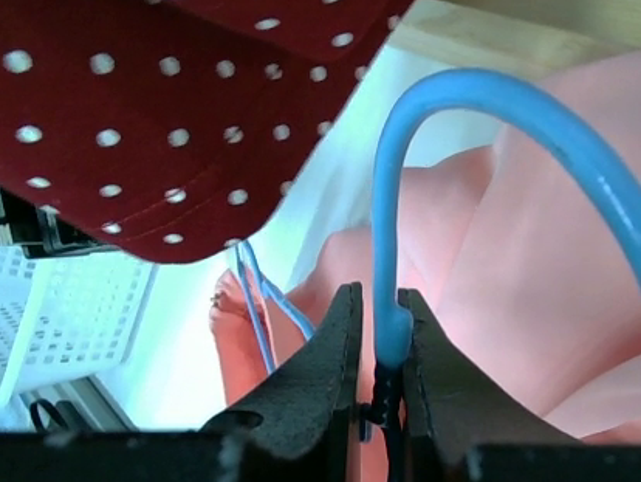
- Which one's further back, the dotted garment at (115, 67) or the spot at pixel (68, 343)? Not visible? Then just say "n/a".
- The spot at pixel (68, 343), I'd say.
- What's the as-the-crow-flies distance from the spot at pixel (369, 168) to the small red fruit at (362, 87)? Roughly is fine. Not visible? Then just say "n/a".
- n/a
